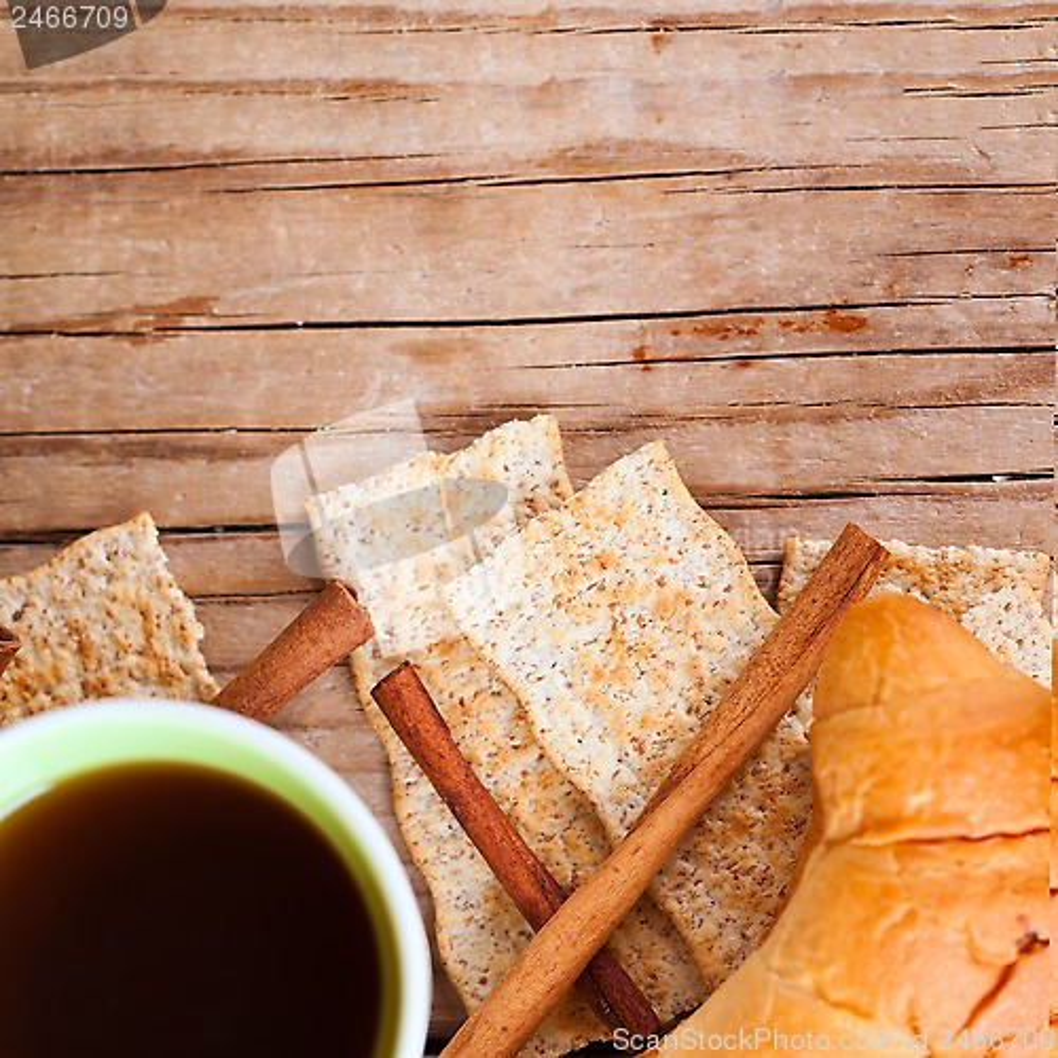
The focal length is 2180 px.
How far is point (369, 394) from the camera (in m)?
0.434
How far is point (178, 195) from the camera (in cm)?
43.4
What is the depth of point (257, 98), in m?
0.434
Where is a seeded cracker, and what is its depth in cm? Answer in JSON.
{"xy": [648, 684], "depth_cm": 42.2}
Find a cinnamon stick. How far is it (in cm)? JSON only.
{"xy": [502, 841], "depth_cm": 41.4}
